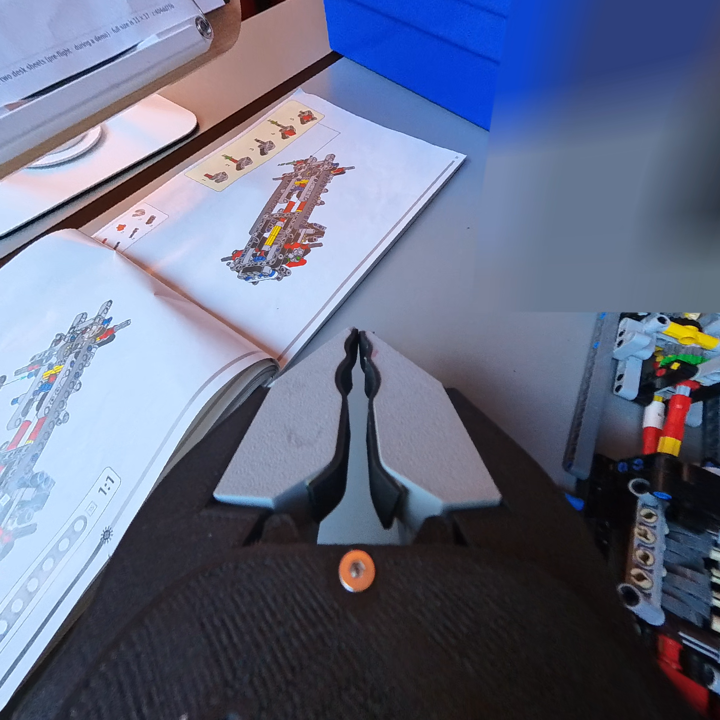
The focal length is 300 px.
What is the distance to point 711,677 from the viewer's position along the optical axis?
0.344ft

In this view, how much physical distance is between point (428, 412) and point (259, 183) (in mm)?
261

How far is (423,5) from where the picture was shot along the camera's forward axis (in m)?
0.268

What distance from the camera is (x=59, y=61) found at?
0.605 ft

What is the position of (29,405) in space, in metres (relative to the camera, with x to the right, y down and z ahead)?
(-0.174, 0.024, 0.159)

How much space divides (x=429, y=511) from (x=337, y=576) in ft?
0.080

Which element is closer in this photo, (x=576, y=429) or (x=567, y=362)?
(x=576, y=429)

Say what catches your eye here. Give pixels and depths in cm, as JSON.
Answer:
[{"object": "blue storage bin", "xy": [409, 50], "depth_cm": 30.4}, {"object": "open instruction booklet", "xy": [249, 218], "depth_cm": 23.8}]

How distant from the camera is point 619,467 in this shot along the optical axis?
134 mm

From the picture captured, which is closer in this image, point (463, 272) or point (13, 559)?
point (13, 559)

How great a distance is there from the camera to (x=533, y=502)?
6.4cm

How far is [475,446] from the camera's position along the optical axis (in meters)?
0.076

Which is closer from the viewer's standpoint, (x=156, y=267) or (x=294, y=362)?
(x=294, y=362)

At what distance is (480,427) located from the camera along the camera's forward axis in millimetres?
82

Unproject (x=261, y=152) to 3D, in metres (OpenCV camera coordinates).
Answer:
(-0.091, -0.191, 0.279)

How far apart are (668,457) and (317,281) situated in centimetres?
19.8

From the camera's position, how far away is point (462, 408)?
88 mm

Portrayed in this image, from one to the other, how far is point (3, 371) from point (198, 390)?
0.130m
